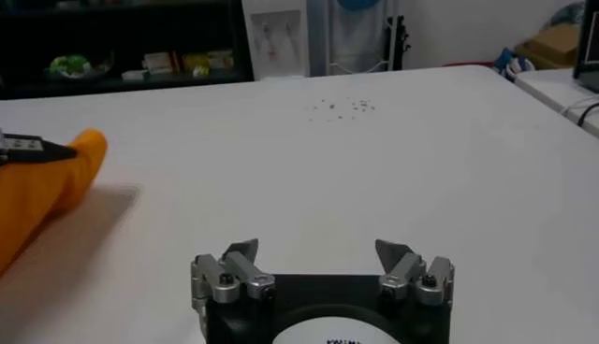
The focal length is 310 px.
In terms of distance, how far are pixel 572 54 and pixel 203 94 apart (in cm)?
183.0

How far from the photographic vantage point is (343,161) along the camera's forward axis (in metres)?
0.403

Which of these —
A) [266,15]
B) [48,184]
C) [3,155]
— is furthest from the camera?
[266,15]

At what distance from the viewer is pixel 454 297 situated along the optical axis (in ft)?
0.795

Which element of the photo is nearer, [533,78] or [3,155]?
[3,155]

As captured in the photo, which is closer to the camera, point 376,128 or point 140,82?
point 376,128

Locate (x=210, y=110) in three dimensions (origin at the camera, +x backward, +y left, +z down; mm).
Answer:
(-557, 169, -114)

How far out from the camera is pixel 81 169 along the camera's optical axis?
311mm

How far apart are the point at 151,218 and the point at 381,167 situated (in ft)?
0.913

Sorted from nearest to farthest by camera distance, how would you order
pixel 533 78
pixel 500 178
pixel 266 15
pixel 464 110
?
pixel 500 178
pixel 464 110
pixel 533 78
pixel 266 15

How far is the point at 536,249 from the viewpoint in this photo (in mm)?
272

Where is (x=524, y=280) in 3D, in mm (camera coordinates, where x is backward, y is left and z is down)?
(-249, -182, 88)

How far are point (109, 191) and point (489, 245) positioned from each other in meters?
0.432

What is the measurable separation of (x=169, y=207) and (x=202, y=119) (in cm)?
22.3

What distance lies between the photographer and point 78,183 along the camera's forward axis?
317mm

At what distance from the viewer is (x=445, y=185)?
0.349 metres

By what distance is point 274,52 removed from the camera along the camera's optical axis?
61.44 inches

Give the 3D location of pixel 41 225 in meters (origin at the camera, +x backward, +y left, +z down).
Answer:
(-0.344, 0.296, 0.059)

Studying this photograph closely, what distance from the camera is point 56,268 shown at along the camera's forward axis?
29.5 cm

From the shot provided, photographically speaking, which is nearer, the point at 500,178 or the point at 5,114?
the point at 500,178

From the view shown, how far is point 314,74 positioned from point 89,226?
1.714 m

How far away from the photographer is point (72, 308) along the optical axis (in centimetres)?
25.9

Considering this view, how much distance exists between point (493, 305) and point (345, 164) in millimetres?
217
